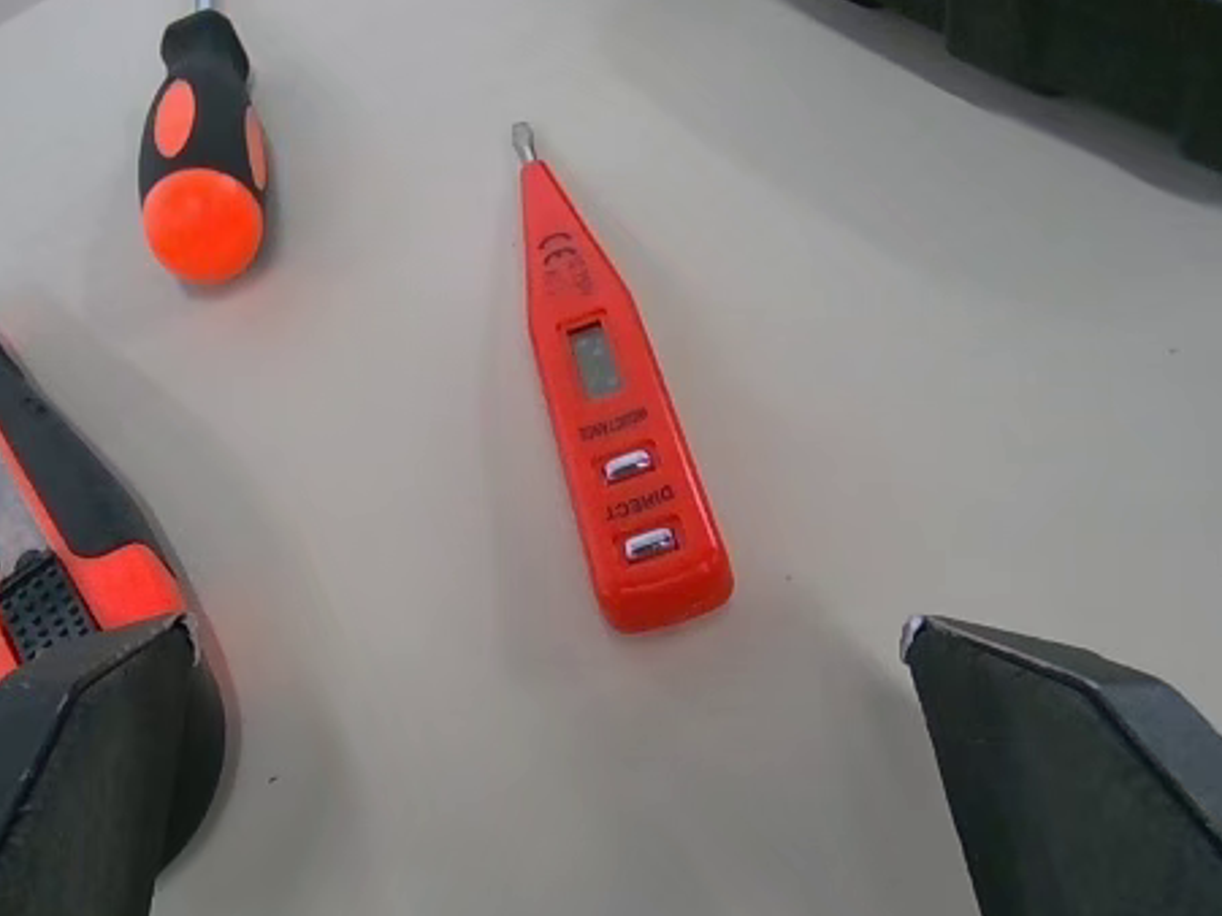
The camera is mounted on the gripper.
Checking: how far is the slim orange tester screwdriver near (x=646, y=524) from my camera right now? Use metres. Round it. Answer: Maybe 0.13 metres.
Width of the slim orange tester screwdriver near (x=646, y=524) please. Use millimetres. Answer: 15 millimetres or so.
